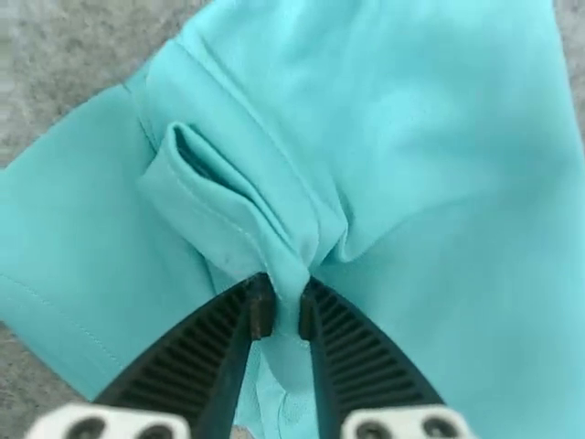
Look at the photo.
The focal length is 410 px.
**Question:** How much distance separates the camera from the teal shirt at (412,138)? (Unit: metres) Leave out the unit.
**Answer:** 0.138

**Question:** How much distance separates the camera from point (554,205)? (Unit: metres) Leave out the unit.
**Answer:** 0.146

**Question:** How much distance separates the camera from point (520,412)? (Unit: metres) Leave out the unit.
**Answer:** 0.172

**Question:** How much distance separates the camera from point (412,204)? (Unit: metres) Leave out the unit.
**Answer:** 0.144

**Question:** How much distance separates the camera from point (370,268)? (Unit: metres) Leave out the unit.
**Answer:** 0.150

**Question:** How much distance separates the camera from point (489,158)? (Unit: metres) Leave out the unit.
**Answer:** 0.141

